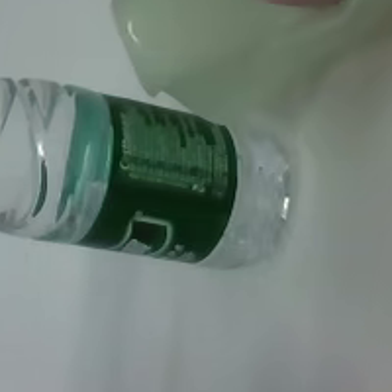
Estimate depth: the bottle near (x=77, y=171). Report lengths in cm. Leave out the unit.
43
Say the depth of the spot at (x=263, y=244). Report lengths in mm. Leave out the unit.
471
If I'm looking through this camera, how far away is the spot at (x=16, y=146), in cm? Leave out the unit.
42
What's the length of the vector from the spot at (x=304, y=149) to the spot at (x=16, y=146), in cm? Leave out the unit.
12
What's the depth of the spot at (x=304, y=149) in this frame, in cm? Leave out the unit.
47
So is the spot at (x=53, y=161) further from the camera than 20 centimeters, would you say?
Yes.
